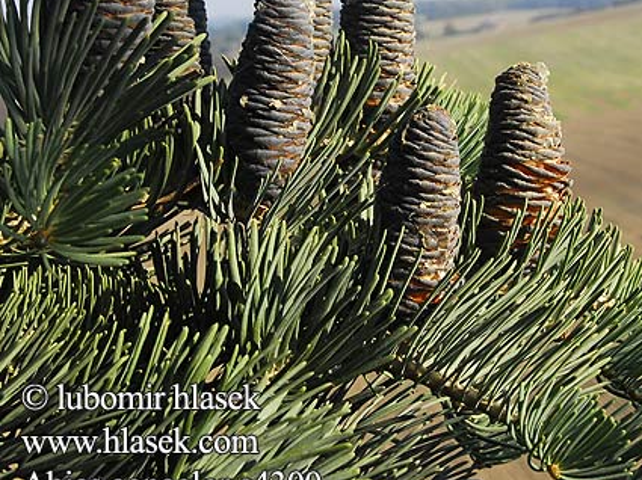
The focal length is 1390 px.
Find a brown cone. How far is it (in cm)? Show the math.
Pixel: (423, 203)
Edge pixels: (416, 307), (428, 106)
Apparent span = sqrt((428 - 416)^2 + (307 - 106)^2) = 201 px
Real span ≈ 8.8 cm
Distance = focal length * real span / apparent span = 1390 * 8.8 / 201 = 60.9 cm
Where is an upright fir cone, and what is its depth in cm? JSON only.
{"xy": [272, 91], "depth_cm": 62.0}
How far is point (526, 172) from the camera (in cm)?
65.1
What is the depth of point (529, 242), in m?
0.64
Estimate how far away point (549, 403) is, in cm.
59.4
